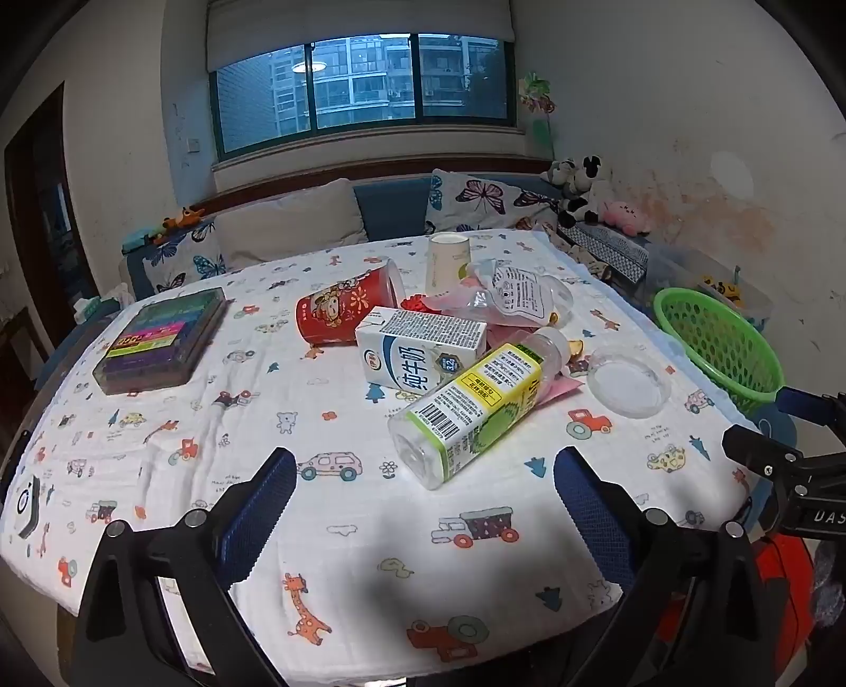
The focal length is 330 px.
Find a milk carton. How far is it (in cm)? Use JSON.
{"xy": [418, 352], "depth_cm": 26.4}
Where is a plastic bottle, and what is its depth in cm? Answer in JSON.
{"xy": [471, 407], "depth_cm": 20.7}
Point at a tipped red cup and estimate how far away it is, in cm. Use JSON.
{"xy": [347, 312], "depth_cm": 32.4}
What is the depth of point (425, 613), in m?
0.151
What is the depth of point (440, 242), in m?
0.387
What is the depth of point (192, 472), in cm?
22.6
